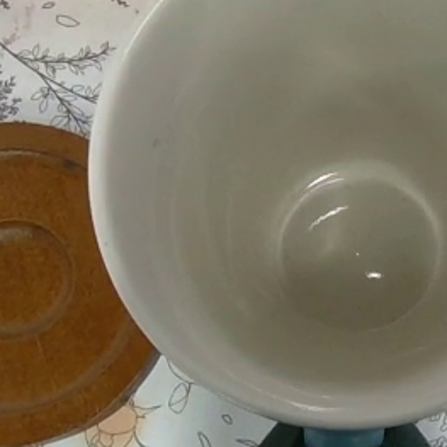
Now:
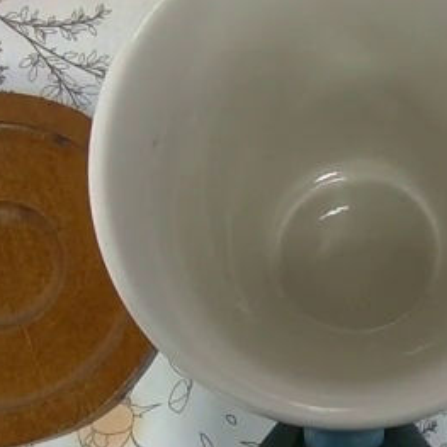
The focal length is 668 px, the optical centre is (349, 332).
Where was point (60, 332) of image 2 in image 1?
[69, 339]
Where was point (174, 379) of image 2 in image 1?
[174, 383]
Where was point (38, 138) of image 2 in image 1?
[49, 163]
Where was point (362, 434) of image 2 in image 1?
on the gripper
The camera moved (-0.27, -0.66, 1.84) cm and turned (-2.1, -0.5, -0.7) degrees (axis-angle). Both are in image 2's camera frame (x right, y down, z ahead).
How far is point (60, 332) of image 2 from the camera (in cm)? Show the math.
In image 1: (69, 339)
Lens distortion: small
With the camera's turn undone = (69, 339) rotated by (2.1, 0.5, 0.7) degrees = (76, 311)
Shift in y = 311 − 332 = -21 px
Pixels from centre = 311 − 332 = -21 px
Depth = (focal length × move down − pixels from centre × move ahead) ÷ shift = (668 × (-0.66) − (-21) × 1.84) ÷ (-21) = (-440.88 − (-38.64)) ÷ (-21) = -402.24 ÷ (-21) = 19.2 cm
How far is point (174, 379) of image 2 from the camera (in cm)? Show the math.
In image 1: (174, 383)
Lens distortion: small
With the camera's turn undone = (174, 383) rotated by (2.1, 0.5, 0.7) degrees = (180, 356)
Shift in y = 356 − 379 = -23 px
Pixels from centre = 356 − 332 = 24 px
Depth = (focal length × move down − pixels from centre × move ahead) ÷ shift = (668 × (-0.66) − 24 × 1.84) ÷ (-23) = (-440.88 − 44.16) ÷ (-23) = -485.04 ÷ (-23) = 21.1 cm
